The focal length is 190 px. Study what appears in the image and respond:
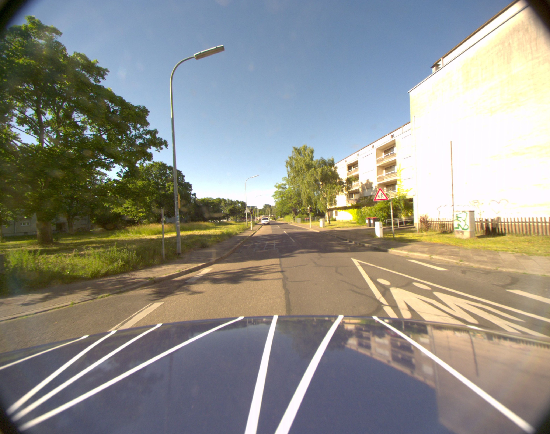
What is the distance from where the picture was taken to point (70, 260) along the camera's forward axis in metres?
6.94

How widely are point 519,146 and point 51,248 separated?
27.6 meters

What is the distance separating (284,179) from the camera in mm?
60058

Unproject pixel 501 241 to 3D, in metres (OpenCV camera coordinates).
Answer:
(10.02, 1.01, 8.60)

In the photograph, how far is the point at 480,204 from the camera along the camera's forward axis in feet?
40.4

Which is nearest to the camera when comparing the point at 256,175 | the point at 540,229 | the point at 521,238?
the point at 540,229

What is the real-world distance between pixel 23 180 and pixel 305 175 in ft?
81.1

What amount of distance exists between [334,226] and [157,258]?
2045 centimetres

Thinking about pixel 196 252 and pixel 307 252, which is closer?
pixel 307 252

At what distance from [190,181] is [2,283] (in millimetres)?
49653

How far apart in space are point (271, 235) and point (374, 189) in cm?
2212

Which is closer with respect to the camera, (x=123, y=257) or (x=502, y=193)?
(x=123, y=257)

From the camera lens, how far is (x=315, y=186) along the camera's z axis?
2730 centimetres

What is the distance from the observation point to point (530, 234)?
342 inches

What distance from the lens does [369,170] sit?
32258 mm

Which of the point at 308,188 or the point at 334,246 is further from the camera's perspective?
the point at 308,188

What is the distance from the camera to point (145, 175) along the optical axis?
13.7 metres

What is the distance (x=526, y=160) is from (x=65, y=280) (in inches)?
800

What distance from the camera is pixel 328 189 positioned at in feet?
87.6

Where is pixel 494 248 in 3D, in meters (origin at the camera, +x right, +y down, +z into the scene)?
(8.54, 1.14, 7.55)

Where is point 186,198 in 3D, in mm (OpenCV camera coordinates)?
(-20634, -4805, 44390)

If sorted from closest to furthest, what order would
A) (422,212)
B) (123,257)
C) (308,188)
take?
(123,257) → (422,212) → (308,188)

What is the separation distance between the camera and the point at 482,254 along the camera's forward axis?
22.3ft
